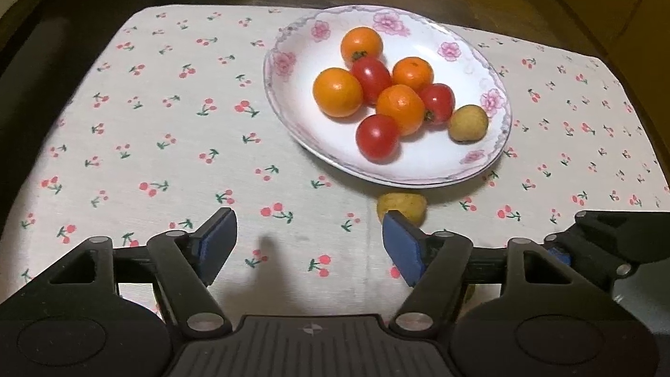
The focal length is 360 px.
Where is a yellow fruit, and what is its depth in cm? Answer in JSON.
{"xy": [469, 122], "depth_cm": 22.6}
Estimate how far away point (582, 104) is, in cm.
29.2
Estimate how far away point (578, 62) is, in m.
0.327
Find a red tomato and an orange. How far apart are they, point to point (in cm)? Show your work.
Red tomato: pixel (377, 135), depth ≈ 21.5 cm
Orange: pixel (337, 92), depth ≈ 23.4 cm
Difference in the image plane ≈ 3.7 cm
Depth difference = 23.4 − 21.5 = 1.9 cm
Straight-line distance = √(difference in the image plane² + depth difference²) = √(3.7² + 1.9²) = 4.2 cm
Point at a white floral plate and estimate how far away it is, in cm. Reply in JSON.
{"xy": [430, 161], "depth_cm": 23.3}
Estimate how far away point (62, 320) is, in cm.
5.0
